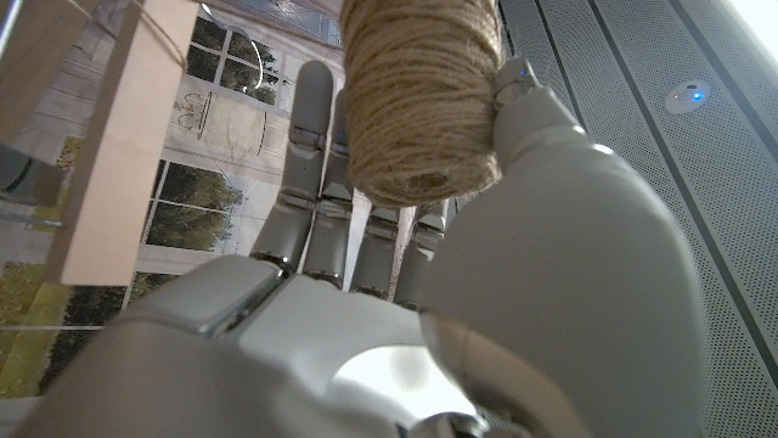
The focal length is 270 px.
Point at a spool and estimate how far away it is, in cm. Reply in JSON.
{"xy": [422, 62], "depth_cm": 8.9}
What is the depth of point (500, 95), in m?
0.09
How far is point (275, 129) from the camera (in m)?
0.62
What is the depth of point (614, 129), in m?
1.13
